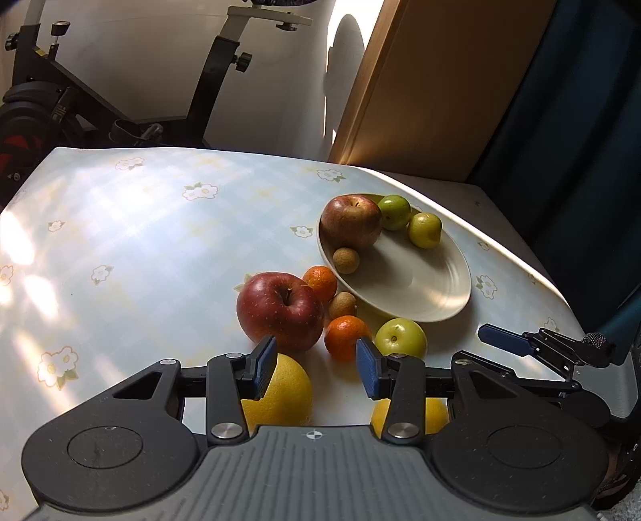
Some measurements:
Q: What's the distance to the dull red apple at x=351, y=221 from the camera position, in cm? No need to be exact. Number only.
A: 29
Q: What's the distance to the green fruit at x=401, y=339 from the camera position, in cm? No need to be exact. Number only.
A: 23
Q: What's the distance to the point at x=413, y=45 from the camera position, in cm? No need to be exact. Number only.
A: 35
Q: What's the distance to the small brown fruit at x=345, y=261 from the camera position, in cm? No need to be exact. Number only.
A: 30
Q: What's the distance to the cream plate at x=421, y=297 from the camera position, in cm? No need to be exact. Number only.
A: 32
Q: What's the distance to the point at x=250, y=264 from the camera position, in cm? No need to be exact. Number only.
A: 29
